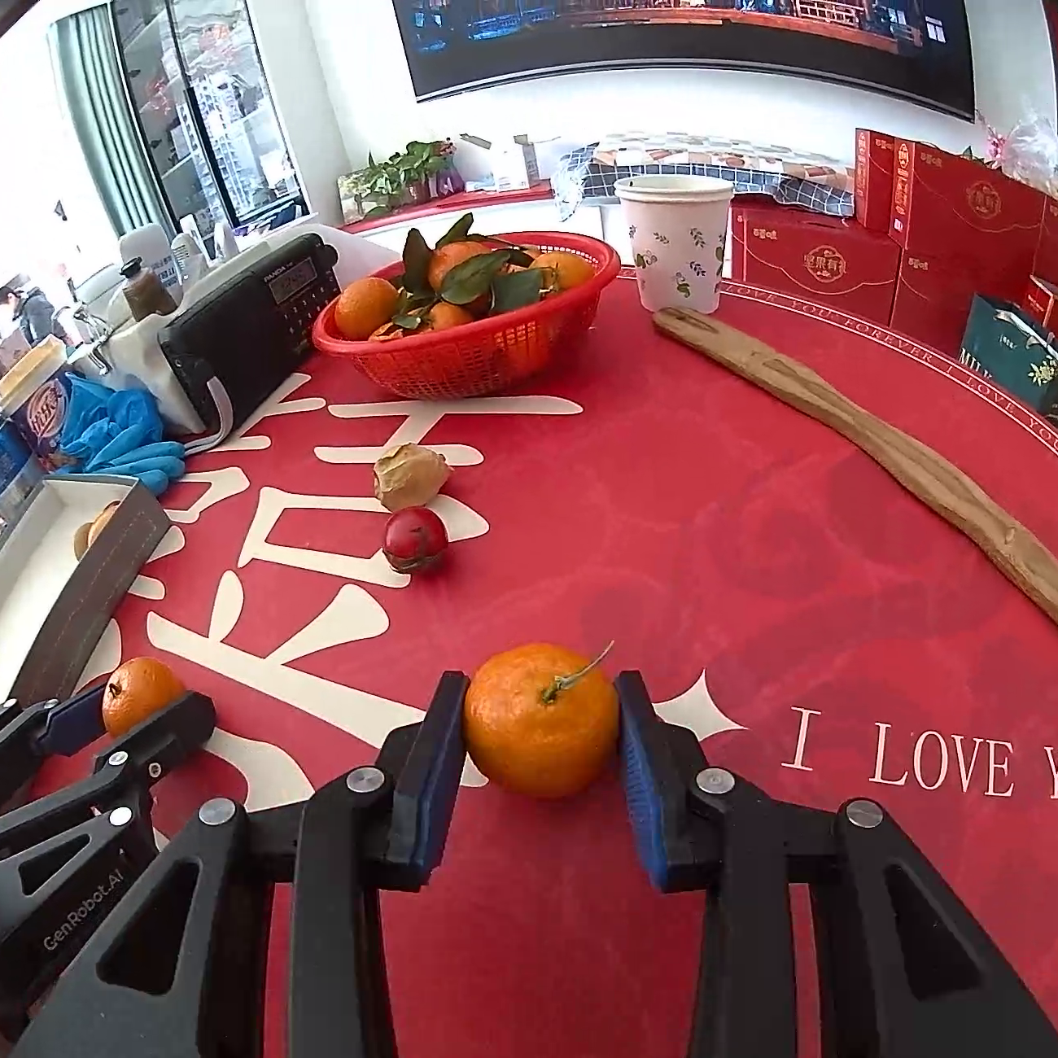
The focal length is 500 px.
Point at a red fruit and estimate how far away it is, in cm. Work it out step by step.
Pixel: (416, 541)
Opposite edges: (385, 553), (444, 524)
Apparent size = √((444 - 385)² + (553 - 524)²) = 66 px
Physical size ≈ 2.3 cm
Depth = focal length · physical size / apparent size = 500 · 2.3 / 66 = 17.4 cm
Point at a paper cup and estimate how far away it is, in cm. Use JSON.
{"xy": [674, 218], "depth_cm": 22.5}
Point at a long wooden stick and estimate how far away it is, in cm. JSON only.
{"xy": [918, 468], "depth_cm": 16.1}
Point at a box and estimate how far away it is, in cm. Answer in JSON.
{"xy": [823, 259], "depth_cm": 91.8}
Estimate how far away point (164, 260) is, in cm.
22.8
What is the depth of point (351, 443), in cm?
24.2
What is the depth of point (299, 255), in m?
0.293
